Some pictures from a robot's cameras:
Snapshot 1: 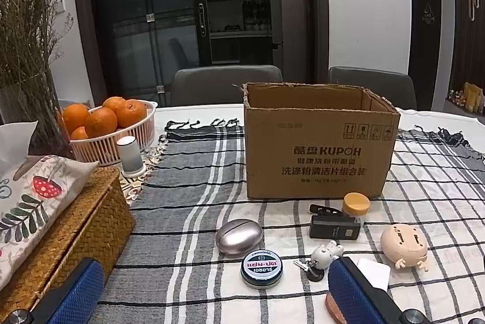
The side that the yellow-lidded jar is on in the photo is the right.
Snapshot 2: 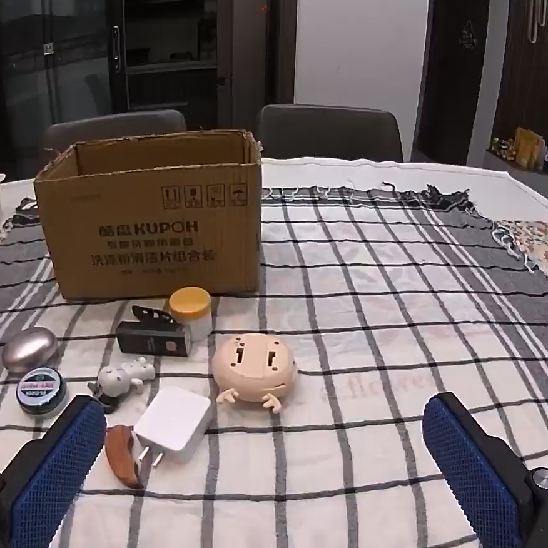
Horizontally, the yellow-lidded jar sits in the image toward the left.
